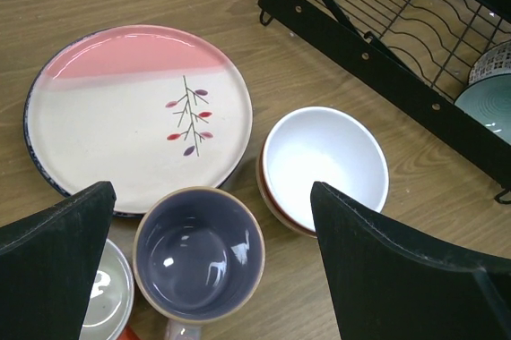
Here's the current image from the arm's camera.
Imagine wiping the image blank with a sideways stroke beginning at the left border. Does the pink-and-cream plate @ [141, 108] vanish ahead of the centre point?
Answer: Yes
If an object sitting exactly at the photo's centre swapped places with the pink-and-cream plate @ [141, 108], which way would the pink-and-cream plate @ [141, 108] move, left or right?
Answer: Right
